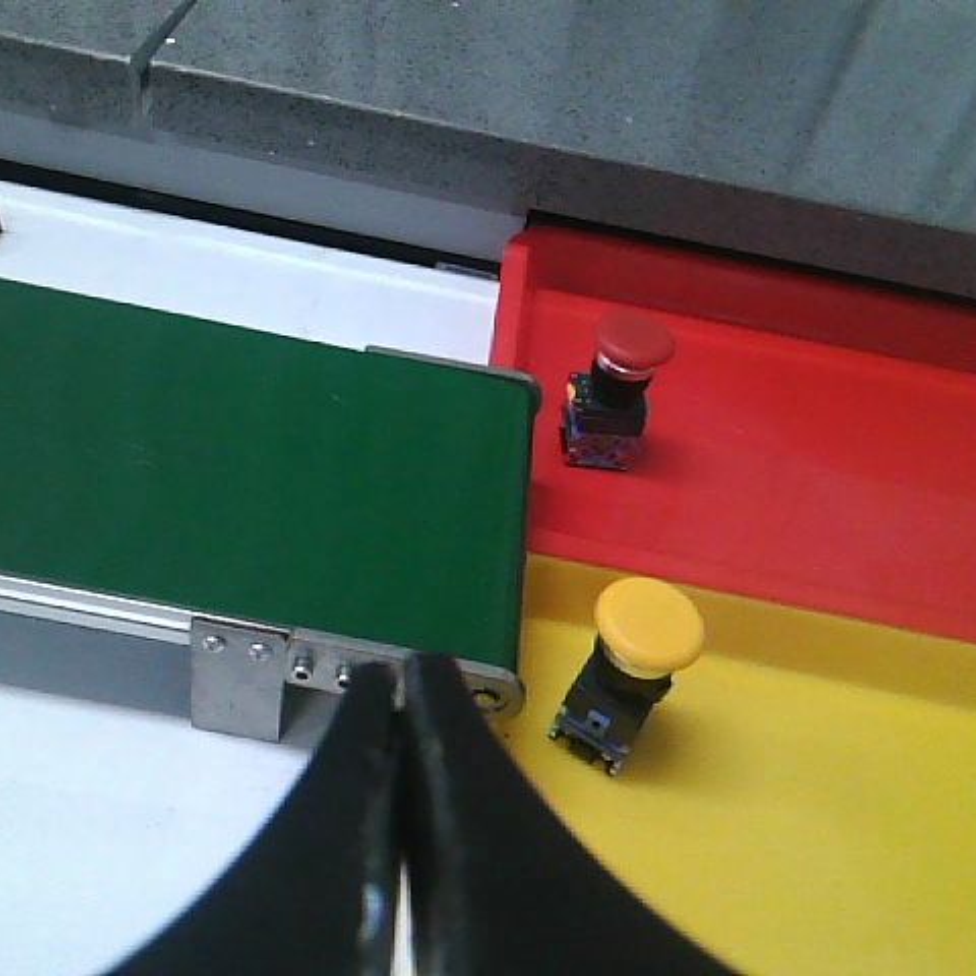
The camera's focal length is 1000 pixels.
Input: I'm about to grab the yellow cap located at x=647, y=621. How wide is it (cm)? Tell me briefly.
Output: In reality, the yellow cap located at x=647, y=621 is 3.5 cm wide.
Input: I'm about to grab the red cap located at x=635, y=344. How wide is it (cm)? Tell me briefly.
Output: In reality, the red cap located at x=635, y=344 is 3.4 cm wide.
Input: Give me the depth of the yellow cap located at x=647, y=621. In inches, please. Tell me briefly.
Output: The yellow cap located at x=647, y=621 has a depth from the camera of 13.5 in.
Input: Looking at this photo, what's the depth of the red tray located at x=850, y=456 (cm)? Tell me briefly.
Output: The estimated depth of the red tray located at x=850, y=456 from the camera is 53.4 cm.
